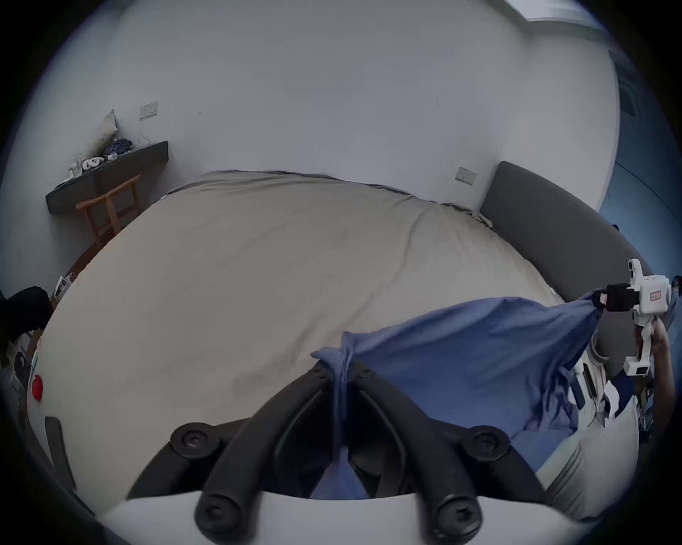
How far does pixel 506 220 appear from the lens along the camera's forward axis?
104.2 cm

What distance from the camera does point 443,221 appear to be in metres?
0.947

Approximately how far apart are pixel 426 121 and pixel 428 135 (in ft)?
0.297

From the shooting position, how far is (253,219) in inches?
23.10

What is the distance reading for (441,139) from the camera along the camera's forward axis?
98.7 cm

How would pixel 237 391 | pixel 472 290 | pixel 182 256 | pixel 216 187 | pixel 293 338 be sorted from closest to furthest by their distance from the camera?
pixel 237 391
pixel 293 338
pixel 182 256
pixel 472 290
pixel 216 187

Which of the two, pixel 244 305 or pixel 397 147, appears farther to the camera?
pixel 397 147

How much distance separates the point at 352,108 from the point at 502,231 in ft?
4.050

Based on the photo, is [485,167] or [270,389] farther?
[485,167]

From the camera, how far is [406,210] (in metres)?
0.935

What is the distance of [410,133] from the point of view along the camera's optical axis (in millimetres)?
972

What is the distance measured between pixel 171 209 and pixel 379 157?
1106 millimetres

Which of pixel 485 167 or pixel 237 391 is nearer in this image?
pixel 237 391

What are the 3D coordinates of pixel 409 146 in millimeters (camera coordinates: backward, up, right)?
(-1027, 769, 410)

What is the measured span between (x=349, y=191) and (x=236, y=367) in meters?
0.935

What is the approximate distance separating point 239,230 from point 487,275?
83.2cm

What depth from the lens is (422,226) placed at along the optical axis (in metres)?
0.801

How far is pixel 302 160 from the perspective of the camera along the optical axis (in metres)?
1.047

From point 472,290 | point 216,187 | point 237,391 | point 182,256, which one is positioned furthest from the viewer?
point 216,187

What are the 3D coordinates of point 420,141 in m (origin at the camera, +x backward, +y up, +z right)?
(-1.003, 0.807, 0.482)

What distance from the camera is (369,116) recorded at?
899 mm

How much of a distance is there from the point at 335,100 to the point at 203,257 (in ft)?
3.376

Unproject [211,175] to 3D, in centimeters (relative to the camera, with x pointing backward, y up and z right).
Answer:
(-91.2, 56.0, -74.4)
